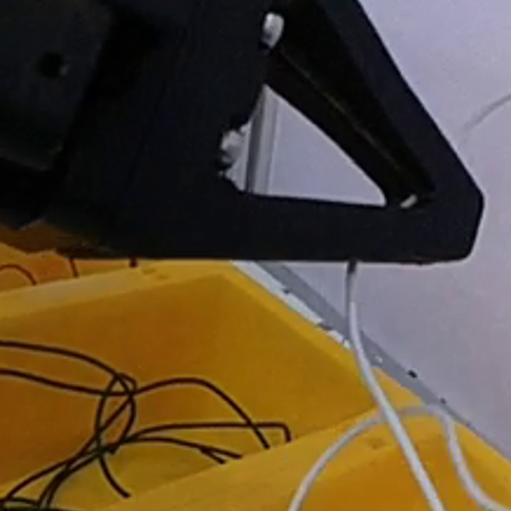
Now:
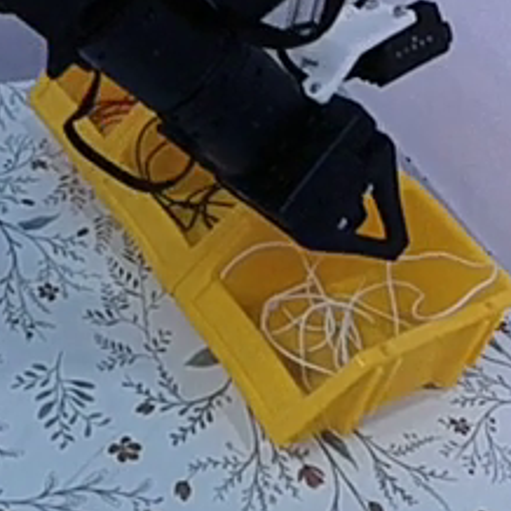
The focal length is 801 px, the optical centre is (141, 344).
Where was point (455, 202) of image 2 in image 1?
[498, 433]
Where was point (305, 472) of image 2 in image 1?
out of view
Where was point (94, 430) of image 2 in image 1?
out of view
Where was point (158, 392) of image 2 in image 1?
out of view
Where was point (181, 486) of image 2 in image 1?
out of view
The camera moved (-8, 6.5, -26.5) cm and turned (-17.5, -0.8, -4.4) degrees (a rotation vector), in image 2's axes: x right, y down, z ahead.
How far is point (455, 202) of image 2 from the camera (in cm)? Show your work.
Same point in image 1: (498, 433)
Lens distortion: too large to triangulate
Depth ≈ 65.4 cm
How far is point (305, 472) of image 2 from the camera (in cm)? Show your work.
Same point in image 1: out of view, so can't triangulate
Depth ≈ 44.1 cm
